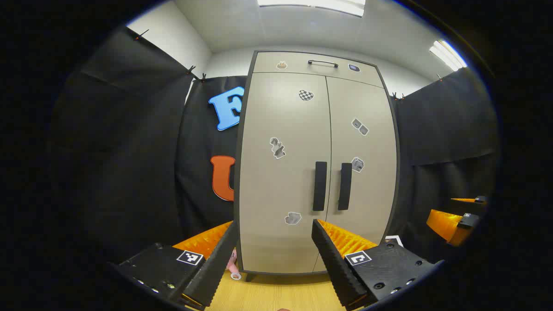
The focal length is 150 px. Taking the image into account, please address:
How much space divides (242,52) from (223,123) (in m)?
1.279

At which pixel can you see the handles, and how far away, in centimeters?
[319,186], 34.0 centimeters

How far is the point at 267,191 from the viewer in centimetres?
37.4

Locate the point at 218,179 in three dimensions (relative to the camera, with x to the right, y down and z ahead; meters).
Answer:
(-0.340, 0.154, 0.806)

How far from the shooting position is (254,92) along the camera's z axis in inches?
15.91

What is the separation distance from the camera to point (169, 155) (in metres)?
0.698

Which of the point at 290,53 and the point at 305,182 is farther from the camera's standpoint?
the point at 290,53

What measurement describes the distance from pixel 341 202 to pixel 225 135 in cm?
74.6

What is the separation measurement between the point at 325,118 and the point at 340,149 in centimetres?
10.6

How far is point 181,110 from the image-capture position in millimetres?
774

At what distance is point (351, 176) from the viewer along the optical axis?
34.4 cm

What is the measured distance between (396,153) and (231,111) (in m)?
0.891

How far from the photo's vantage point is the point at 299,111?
0.395m

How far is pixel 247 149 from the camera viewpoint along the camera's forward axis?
384 millimetres

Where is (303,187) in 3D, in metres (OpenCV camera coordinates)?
(0.070, 0.095, 0.374)

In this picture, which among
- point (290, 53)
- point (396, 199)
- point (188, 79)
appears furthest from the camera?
point (188, 79)

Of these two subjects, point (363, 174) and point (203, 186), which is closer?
point (363, 174)

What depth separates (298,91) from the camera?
1.324 ft

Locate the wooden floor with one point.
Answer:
[281, 297]
